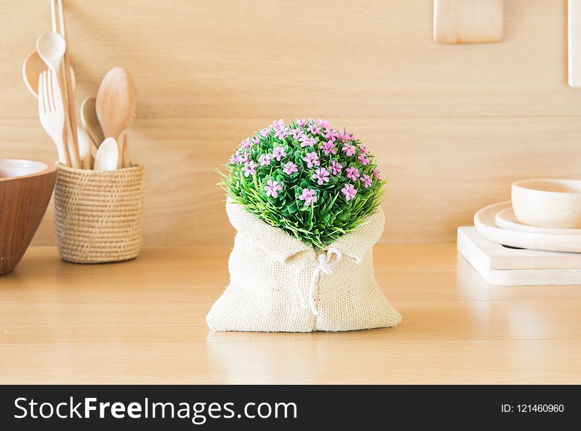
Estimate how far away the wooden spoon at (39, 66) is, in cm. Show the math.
Edges: (22, 73), (75, 73)
Physical size across the line of sight ≈ 6.6 cm
Size in pixels = 75 - 22 = 53 px
Focal length ≈ 1460 px
Distance = focal length · physical size / size in pixels = 1460 · 6.6 / 53 = 181.8 cm
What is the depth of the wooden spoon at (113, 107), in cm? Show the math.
Edges: (116, 66), (116, 140)
Physical size across the line of sight ≈ 9.2 cm
Size in pixels = 140 - 66 = 74 px
Distance = focal length · physical size / size in pixels = 1460 · 9.2 / 74 = 181.5 cm
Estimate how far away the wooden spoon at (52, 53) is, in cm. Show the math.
Edges: (50, 31), (51, 70)
Physical size across the line of sight ≈ 4.7 cm
Size in pixels = √((51 - 50)² + (70 - 31)²) = 39 px
Distance = focal length · physical size / size in pixels = 1460 · 4.7 / 39 = 175.9 cm
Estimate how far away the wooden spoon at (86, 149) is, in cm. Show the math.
Edges: (82, 126), (86, 169)
Physical size across the line of sight ≈ 5.4 cm
Size in pixels = √((86 - 82)² + (169 - 126)²) = 43 px
Distance = focal length · physical size / size in pixels = 1460 · 5.4 / 43 = 183.3 cm
